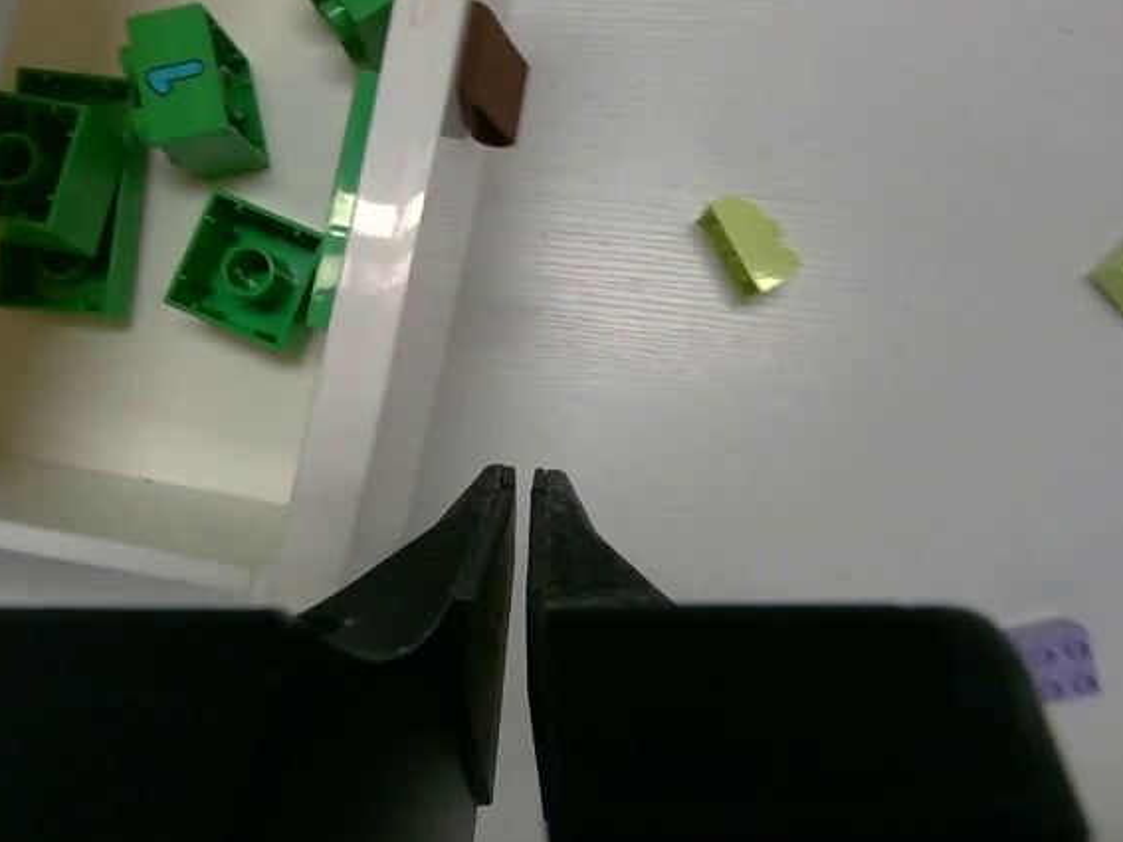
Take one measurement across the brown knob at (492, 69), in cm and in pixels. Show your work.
Real size ≈ 2.7 cm
Opposite edges: (477, 142), (502, 23)
Apparent size = √((502 − 477)² + (142 − 23)²) = 122 px
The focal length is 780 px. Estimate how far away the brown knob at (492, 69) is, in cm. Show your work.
Distance = focal length × real size ÷ apparent size = 780 × 2.7 ÷ 122 = 17.3 cm
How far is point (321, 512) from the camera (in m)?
0.151
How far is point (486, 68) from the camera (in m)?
0.172
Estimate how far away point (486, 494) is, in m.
0.128
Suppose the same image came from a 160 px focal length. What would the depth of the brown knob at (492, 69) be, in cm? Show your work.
Distance = focal length × real size ÷ apparent size = 160 × 2.7 ÷ 122 = 3.5 cm
